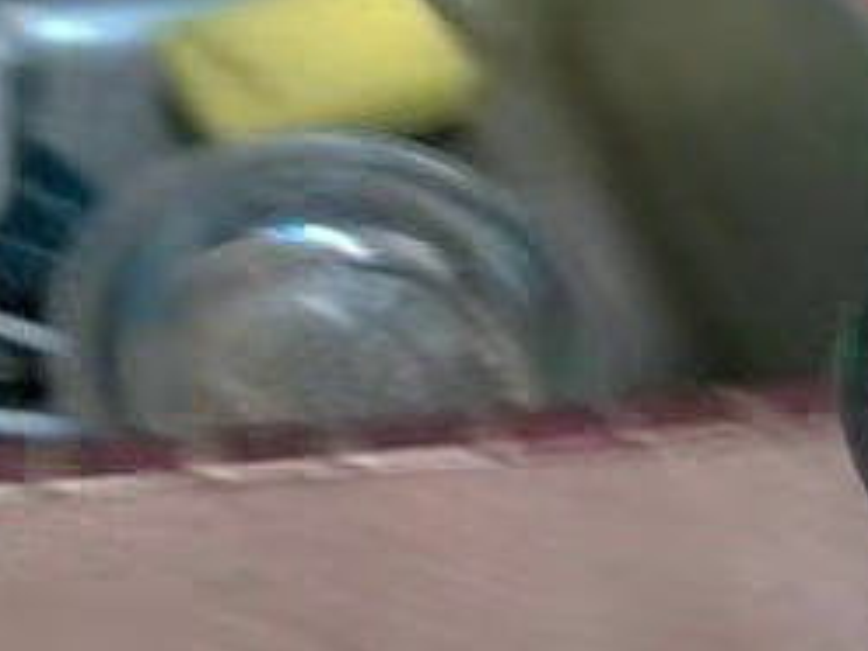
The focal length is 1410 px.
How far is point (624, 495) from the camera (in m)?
0.185
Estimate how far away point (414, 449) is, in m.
0.188
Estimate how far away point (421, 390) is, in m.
0.409
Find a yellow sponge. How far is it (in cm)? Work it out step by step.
Position in the image: (330, 50)
Endpoints: (187, 112), (449, 24)
Size in the image = sqrt((449 - 187)**2 + (112 - 24)**2) = 276 px
Actual size ~ 9.8 cm
Depth = focal length * actual size / size in the image = 1410 * 9.8 / 276 = 50.1 cm
